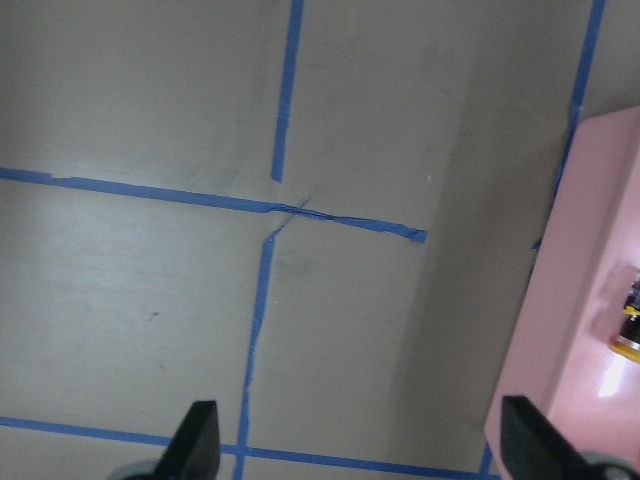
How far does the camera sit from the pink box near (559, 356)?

around 0.331 m

